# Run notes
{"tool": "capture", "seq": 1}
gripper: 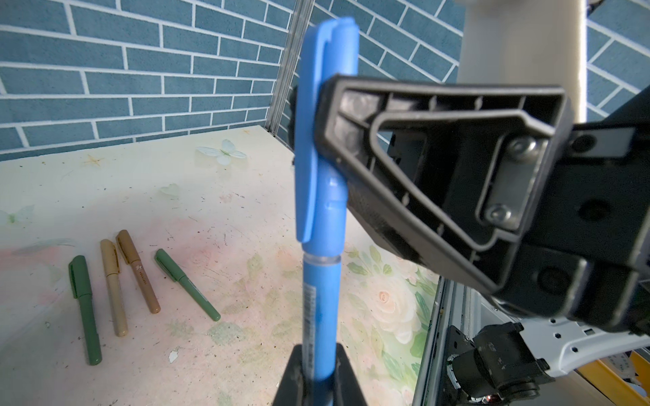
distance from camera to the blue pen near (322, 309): 68 millimeters
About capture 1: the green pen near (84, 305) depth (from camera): 275 millimeters
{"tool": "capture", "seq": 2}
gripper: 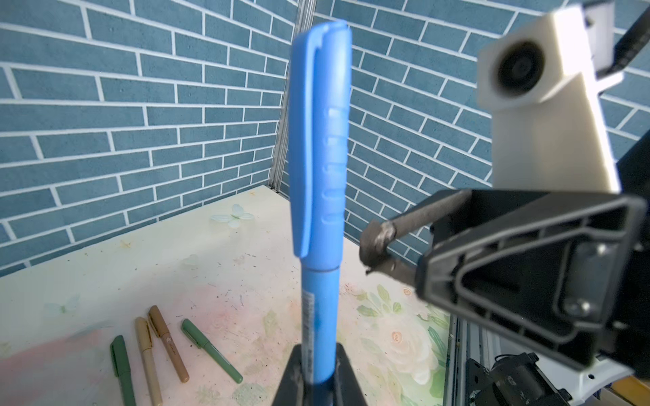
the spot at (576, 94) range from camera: 97 millimeters
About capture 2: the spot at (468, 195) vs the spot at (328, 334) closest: The spot at (328, 334)
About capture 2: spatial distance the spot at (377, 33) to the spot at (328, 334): 703 millimeters
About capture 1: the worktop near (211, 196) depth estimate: 476 millimeters
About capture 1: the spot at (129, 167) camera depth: 441 millimeters
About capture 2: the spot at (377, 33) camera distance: 568 millimeters
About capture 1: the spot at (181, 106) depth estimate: 530 millimeters
